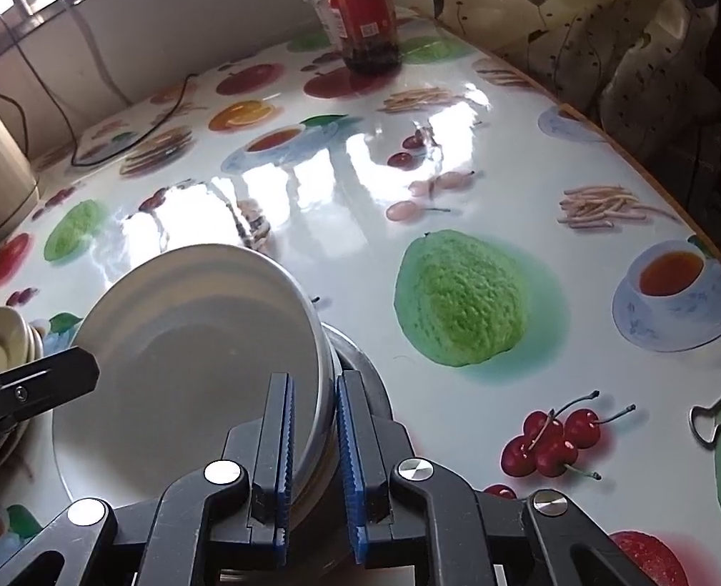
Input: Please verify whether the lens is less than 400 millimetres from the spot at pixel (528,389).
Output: yep
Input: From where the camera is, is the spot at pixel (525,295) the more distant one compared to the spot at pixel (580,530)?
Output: yep
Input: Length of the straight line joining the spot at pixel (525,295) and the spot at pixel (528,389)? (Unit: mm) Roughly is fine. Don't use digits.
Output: fifty-four millimetres
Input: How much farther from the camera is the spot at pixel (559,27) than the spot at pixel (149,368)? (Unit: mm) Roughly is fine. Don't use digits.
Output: two hundred eighty-three millimetres
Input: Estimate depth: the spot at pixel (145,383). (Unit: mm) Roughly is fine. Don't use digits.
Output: one hundred sixty millimetres
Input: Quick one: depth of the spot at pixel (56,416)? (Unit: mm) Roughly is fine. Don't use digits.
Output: one hundred thirty-six millimetres
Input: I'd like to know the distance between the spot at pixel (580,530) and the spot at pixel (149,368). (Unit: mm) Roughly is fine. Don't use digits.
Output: one hundred sixty millimetres
